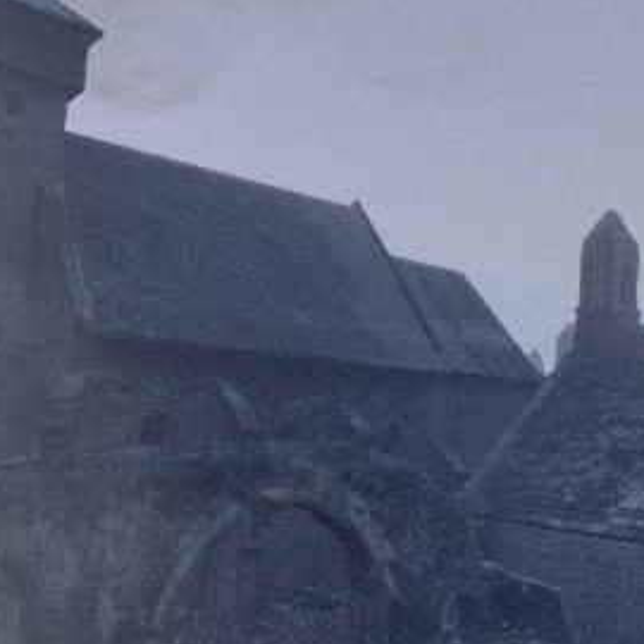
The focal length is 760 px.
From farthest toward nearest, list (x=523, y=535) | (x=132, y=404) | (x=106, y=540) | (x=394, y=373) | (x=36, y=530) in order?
(x=394, y=373), (x=523, y=535), (x=132, y=404), (x=106, y=540), (x=36, y=530)

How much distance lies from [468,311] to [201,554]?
63.0ft

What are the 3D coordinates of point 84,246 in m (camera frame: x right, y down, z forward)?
(-6.09, -1.89, 19.03)

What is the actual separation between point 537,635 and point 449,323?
1291 cm

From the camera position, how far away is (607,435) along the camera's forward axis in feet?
77.8

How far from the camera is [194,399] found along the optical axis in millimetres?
19289

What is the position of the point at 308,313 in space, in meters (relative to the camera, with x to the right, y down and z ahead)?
(-0.51, -0.19, 23.26)

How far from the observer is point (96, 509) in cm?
1303

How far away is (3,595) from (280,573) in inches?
294

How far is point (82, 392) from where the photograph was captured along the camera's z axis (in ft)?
54.7

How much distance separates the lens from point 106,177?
2161cm

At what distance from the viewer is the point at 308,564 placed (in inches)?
850

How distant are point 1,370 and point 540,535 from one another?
15.4 metres

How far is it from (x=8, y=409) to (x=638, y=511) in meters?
16.4

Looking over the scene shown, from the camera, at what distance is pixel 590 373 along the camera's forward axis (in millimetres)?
26619

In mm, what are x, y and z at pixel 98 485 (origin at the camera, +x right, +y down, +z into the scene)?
(-4029, 2943, 13096)

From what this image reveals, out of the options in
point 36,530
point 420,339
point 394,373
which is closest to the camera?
point 36,530

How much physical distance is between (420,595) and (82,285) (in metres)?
10.9

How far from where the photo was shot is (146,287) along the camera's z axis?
19.4m

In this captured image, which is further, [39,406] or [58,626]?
[39,406]

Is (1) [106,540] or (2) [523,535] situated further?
(2) [523,535]

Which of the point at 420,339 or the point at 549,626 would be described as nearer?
the point at 549,626

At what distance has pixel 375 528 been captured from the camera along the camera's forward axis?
1711cm
